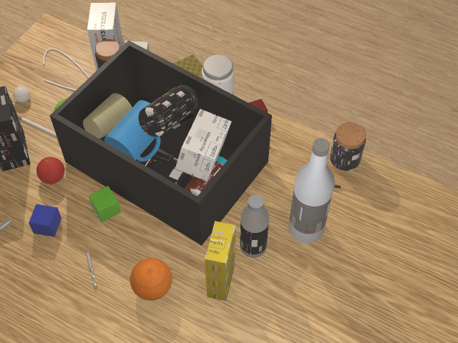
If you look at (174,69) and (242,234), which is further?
(174,69)

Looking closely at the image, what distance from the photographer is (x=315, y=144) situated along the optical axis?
1.262 metres

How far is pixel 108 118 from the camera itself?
1.533 meters

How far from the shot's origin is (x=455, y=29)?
9.076ft

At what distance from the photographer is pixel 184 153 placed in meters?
1.441

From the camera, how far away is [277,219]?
4.998ft

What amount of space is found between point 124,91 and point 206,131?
0.290m

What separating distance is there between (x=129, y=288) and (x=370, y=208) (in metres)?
0.542

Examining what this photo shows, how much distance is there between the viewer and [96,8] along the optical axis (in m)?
1.659

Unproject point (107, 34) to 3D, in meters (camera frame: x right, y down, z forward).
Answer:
(-0.280, -0.317, 1.634)

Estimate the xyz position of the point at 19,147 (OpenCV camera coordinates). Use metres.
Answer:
(-0.457, -0.052, 1.545)

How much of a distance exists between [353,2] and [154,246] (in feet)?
5.693

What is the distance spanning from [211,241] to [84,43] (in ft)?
2.511

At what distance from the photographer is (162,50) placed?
8.878 feet

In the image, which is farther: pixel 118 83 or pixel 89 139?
pixel 118 83

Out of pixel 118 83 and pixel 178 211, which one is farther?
pixel 118 83

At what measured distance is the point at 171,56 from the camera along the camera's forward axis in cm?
269.0
